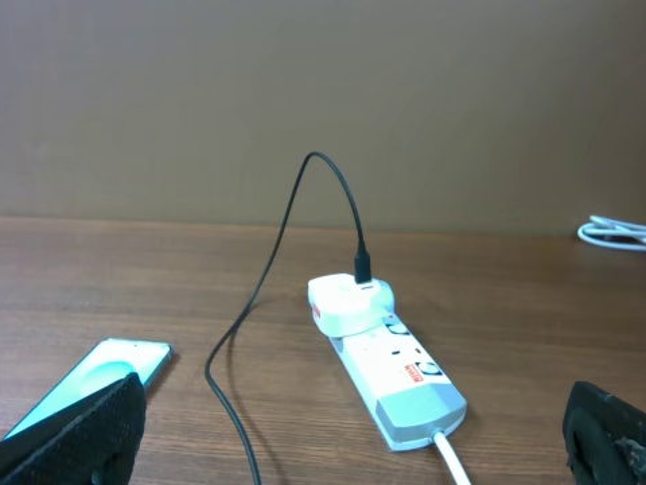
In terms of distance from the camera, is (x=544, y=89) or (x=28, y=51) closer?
(x=544, y=89)

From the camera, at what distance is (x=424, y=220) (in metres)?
0.640

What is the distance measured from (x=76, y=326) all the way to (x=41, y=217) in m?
0.337

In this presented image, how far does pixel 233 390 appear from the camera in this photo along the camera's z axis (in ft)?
1.169

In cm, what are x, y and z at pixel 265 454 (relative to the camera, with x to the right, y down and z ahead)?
(-3.8, 14.5, 30.1)

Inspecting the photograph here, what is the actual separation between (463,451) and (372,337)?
113 mm

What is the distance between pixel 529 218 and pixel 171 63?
1.770 feet

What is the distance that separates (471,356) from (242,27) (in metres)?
0.467

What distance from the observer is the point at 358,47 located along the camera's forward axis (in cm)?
54.7

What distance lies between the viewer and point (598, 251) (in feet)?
1.893

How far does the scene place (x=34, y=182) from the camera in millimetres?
668

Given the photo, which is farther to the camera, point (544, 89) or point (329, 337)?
point (544, 89)

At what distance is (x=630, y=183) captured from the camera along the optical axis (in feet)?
1.928

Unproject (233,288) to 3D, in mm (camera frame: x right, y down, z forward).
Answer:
(-99, 52, 498)

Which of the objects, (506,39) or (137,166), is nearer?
(506,39)

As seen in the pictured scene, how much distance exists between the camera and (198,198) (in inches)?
25.79

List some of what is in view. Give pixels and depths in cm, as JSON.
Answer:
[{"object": "white socket", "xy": [393, 364], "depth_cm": 34.2}]

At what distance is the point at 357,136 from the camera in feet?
1.954
